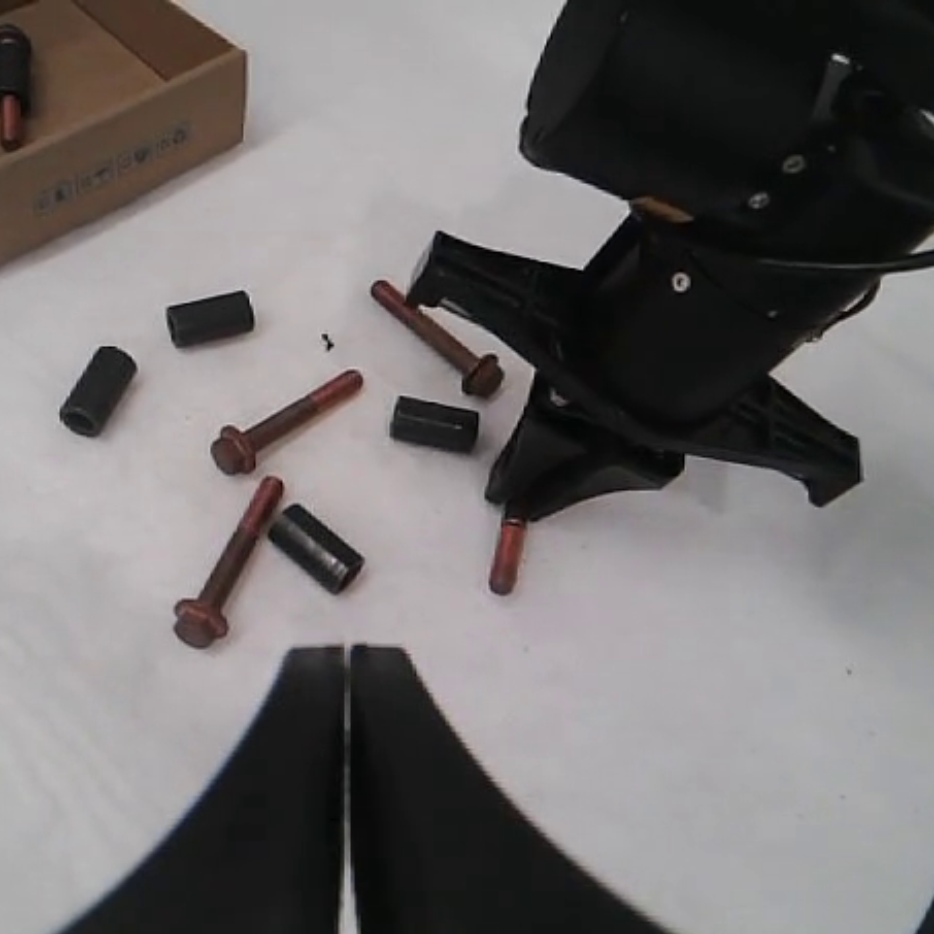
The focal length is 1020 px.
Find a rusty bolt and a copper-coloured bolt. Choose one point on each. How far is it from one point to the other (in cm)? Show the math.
Rusty bolt: at (506, 568), depth ≈ 37.2 cm
Copper-coloured bolt: at (483, 376), depth ≈ 41.6 cm
Offset in the image plane ≈ 7.3 cm
Depth offset = 41.6 − 37.2 = 4.4 cm
Straight-line distance = √(offset in the image plane² + depth offset²) = √(7.3² + 4.4²) = 8.5 cm
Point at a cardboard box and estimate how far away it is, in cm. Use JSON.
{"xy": [135, 124], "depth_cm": 43.2}
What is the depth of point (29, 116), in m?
0.482
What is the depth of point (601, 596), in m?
0.384
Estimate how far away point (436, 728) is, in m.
0.094
